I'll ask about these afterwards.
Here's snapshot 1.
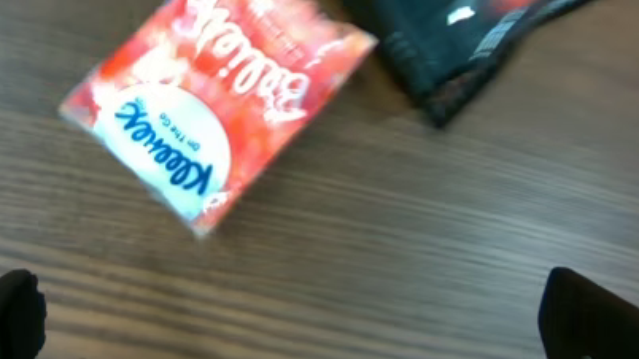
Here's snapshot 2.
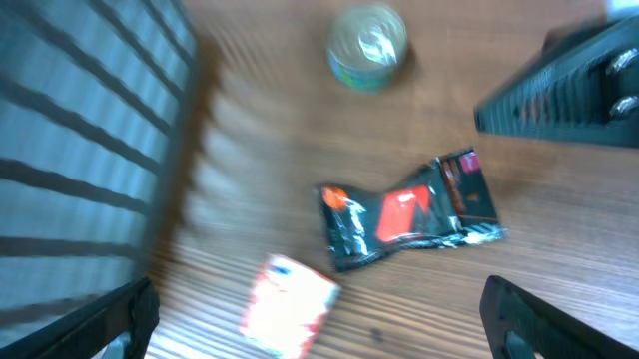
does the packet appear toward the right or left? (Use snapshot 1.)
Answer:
left
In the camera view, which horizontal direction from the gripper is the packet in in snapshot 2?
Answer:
right
